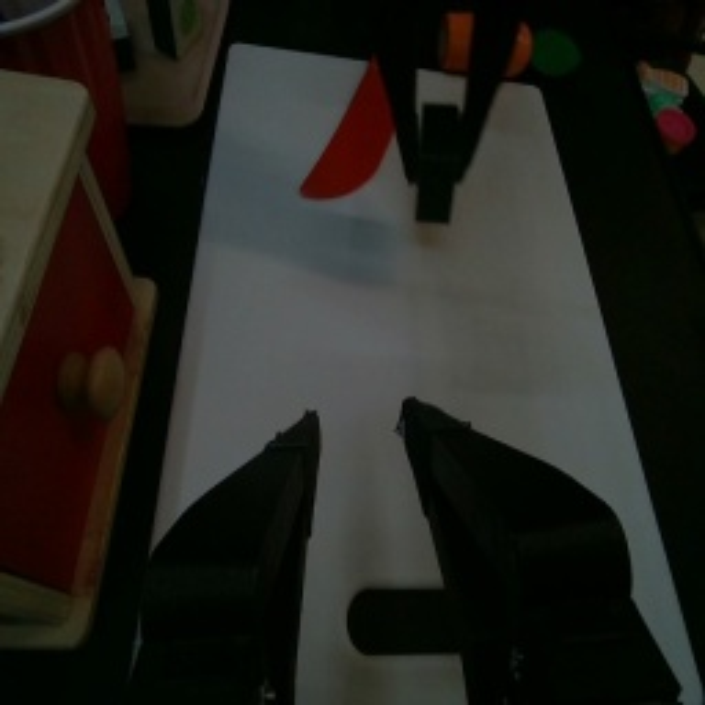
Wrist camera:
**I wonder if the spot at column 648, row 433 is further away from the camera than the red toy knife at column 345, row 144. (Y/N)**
N

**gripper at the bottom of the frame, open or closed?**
Open, jaws apart

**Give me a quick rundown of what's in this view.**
A dim view looks down on a white board with a dark slot near the bottom, lying on a dark surface. Black gripper jaws reach in from the bottom, and another black gripper-like tool comes in from the top beside a red blade-shaped piece. On the left is a wooden box with a red panel and a round knob, and small colorful items sit around the top and right edges.

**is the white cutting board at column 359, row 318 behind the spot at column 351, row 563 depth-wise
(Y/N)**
Y

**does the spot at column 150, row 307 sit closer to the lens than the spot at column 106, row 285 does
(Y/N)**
N

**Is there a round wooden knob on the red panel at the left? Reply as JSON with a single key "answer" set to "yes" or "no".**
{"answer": "yes"}

